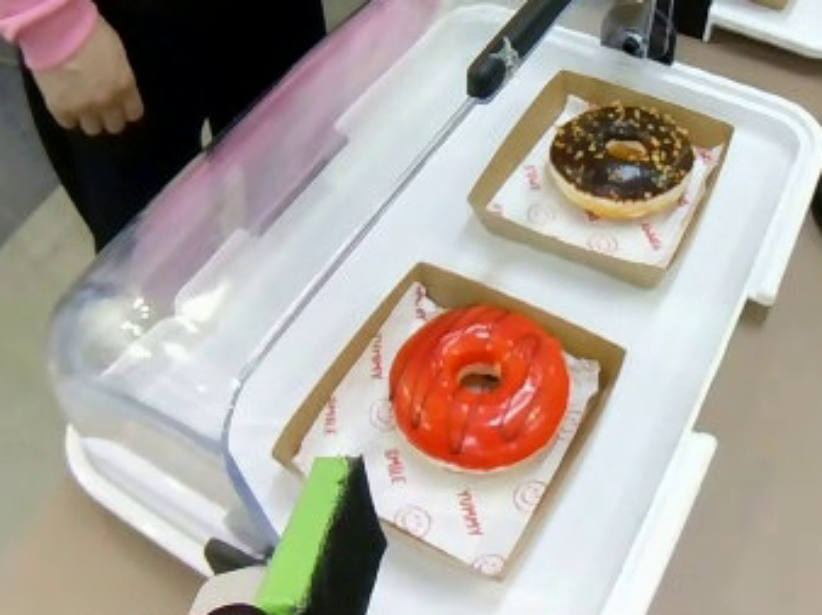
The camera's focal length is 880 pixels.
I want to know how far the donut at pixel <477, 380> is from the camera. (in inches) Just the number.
17.9
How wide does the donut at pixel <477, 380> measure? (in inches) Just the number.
3.6
